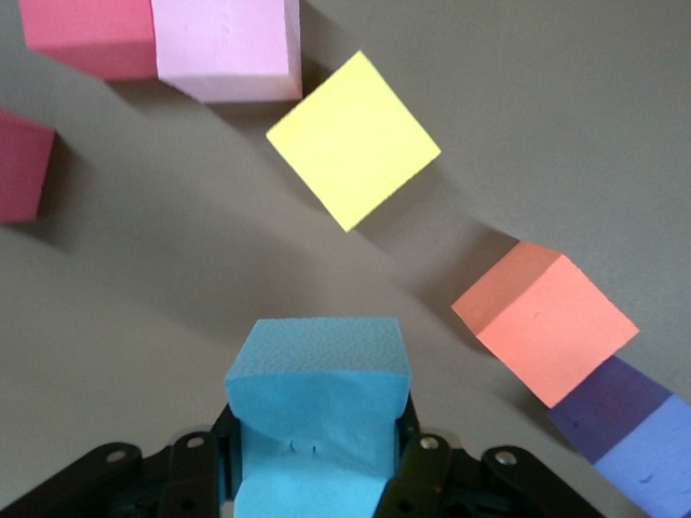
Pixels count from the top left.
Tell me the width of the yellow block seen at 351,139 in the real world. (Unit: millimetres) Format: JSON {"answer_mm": 58}
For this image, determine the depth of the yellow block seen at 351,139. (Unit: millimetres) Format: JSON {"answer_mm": 201}
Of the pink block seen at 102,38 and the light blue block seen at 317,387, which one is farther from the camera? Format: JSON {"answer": "pink block"}
